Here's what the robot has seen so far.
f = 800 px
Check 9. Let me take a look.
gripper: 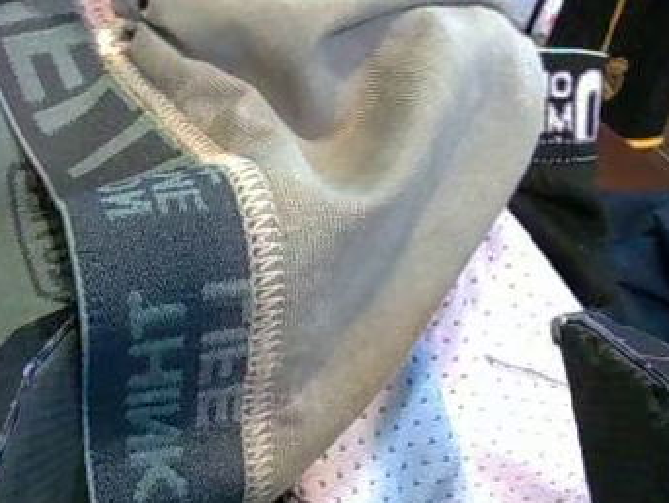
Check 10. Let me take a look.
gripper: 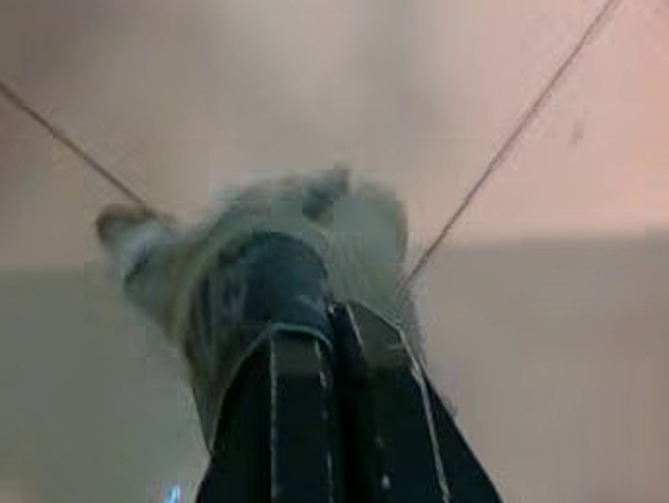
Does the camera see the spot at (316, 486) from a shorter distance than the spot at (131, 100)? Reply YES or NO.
YES.
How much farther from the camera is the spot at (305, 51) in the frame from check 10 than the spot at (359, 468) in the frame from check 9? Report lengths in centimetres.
68.6 centimeters.
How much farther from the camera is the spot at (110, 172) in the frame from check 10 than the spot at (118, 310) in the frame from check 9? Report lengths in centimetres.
67.9 centimeters.
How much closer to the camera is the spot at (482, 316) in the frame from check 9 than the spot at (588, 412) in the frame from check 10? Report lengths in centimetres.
67.0 centimeters.
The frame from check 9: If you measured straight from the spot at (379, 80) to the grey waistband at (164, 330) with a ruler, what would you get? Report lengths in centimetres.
5.6 centimeters.
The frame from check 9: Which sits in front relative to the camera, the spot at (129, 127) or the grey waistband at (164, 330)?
The grey waistband at (164, 330).
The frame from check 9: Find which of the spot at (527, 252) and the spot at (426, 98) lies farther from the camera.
The spot at (527, 252).
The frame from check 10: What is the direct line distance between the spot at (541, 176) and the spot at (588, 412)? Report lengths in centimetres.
24.9 centimeters.
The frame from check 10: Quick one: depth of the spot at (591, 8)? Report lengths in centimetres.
92.0 centimeters.
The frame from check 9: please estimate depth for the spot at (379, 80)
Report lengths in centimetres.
13.0 centimeters.
